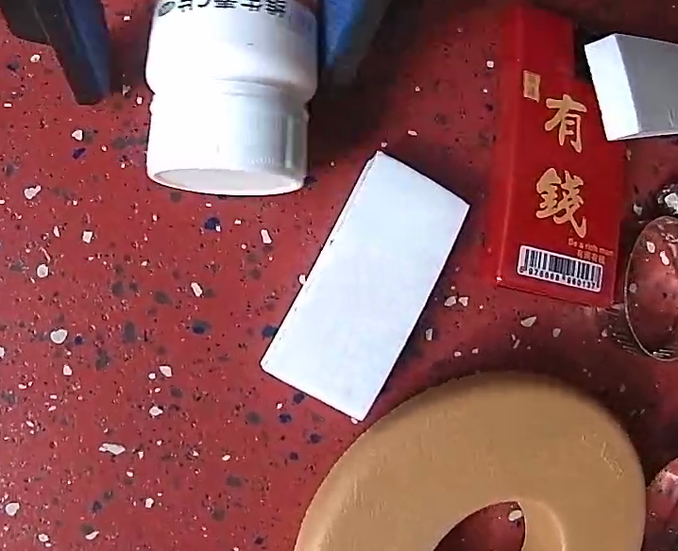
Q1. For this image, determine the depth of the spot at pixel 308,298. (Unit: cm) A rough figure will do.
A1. The camera depth at the spot at pixel 308,298 is 11 centimetres.

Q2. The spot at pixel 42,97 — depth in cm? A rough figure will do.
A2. The estimated depth of the spot at pixel 42,97 from the camera is 11 centimetres.

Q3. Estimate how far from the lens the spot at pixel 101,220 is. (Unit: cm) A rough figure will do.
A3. By my estimate, the spot at pixel 101,220 is 11 centimetres from the camera.

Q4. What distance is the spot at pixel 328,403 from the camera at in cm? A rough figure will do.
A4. Along the camera's viewing axis, the spot at pixel 328,403 is 11 centimetres out.

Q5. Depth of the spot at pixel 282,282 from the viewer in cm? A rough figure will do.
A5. The spot at pixel 282,282 appears at a camera distance of 12 centimetres.

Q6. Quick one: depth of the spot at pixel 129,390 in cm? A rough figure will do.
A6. The photo places the spot at pixel 129,390 at a depth of 11 centimetres.

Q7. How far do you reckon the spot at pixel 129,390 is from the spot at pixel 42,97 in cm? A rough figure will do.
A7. The segment joining the spot at pixel 129,390 and the spot at pixel 42,97 has a length of 7 centimetres.

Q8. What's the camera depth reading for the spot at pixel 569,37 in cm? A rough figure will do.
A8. Seen from the camera, the spot at pixel 569,37 lies at a depth of 13 centimetres.

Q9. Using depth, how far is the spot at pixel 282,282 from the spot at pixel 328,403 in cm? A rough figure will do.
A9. Going straight from the spot at pixel 282,282 to the spot at pixel 328,403 covers 3 centimetres.

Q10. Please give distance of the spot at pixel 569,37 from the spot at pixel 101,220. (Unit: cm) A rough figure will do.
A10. The vector from the spot at pixel 569,37 to the spot at pixel 101,220 has a length of 12 centimetres.

